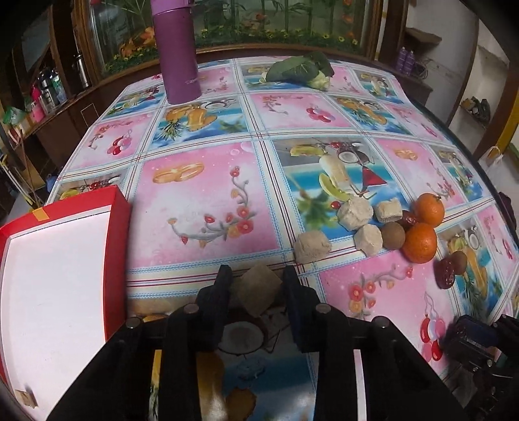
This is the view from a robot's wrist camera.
If I'm looking through this camera, how far away is the leafy green vegetable? Round it. Answer: 30 centimetres
Which object, the red tray or the beige chunk, has more distance to the camera? Answer: the red tray
Confirm or deny: the beige chunk is wider than 4 centimetres. Yes or no? Answer: no
